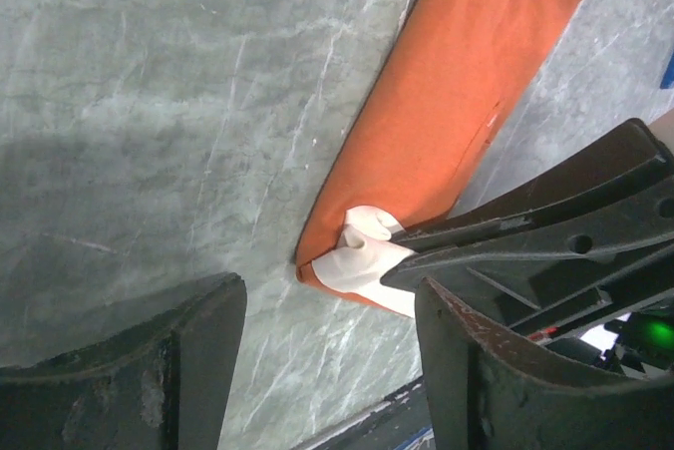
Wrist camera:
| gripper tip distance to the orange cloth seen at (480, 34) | 12.4 cm |
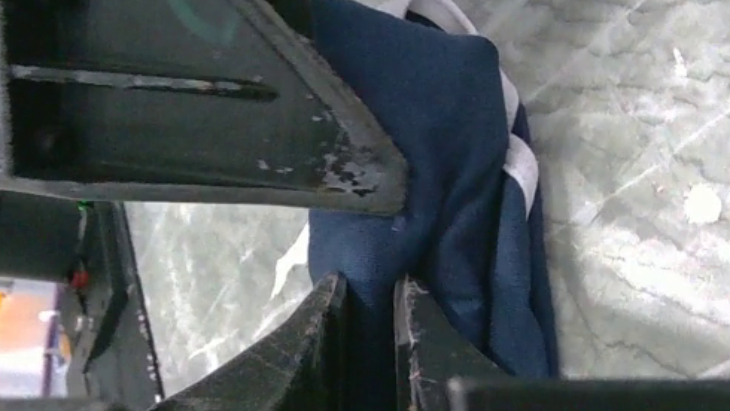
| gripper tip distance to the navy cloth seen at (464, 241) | 2.3 cm |
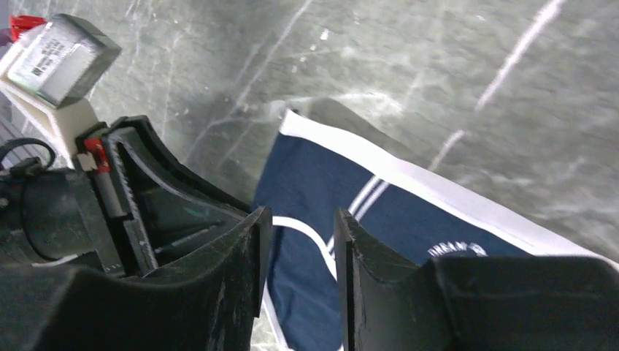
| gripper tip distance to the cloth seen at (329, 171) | 7.4 cm |
